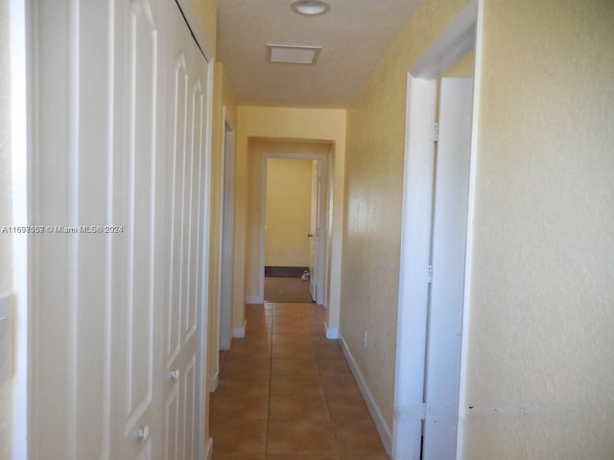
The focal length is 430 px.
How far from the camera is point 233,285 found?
4.55 meters

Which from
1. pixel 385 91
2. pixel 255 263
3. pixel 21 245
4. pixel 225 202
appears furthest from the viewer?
pixel 255 263

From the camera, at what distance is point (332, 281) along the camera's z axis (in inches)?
183

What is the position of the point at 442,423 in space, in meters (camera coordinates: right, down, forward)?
(0.74, 1.05, 2.33)

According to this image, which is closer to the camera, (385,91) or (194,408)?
(194,408)

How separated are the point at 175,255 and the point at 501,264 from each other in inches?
42.3

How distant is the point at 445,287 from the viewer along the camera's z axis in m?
2.28

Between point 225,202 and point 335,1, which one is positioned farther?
point 225,202

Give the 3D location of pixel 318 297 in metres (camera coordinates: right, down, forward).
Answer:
(0.18, 1.00, 6.35)

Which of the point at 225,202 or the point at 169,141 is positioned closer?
the point at 169,141

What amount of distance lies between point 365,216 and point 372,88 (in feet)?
3.20

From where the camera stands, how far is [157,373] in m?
1.29

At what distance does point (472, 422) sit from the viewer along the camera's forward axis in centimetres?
137

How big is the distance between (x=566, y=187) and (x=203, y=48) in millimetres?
1534

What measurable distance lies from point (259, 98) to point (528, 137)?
10.9 feet

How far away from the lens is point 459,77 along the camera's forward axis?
229 cm

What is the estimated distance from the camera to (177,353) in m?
1.59

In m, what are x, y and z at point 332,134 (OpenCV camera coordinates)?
(0.27, -1.02, 4.57)

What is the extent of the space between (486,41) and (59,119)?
1.24m

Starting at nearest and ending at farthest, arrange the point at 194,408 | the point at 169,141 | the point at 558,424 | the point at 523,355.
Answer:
the point at 558,424, the point at 523,355, the point at 169,141, the point at 194,408

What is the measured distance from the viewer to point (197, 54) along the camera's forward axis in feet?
5.77

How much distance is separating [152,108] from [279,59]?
78.4 inches

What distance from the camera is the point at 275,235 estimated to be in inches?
352
